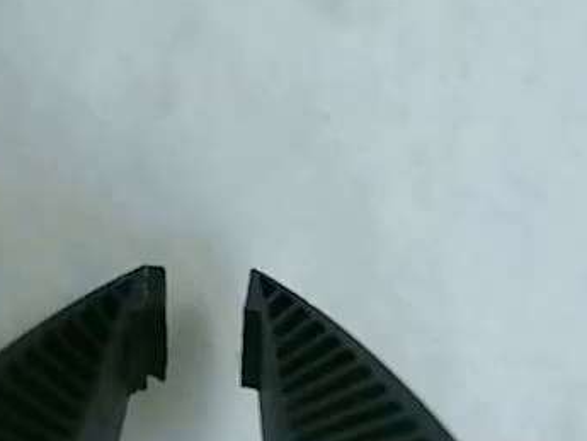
The depth of the spot at (528, 237) is 14.0 centimetres.
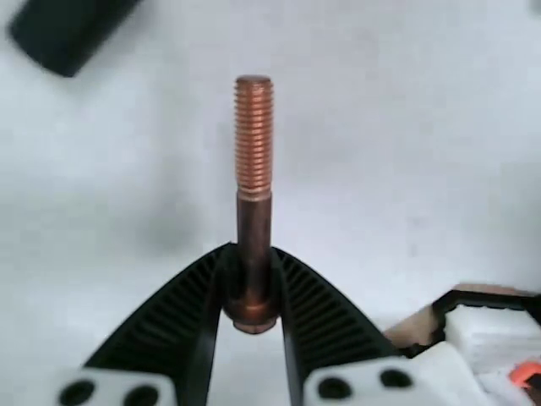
The depth of the spot at (521, 269) is 20.0 centimetres.
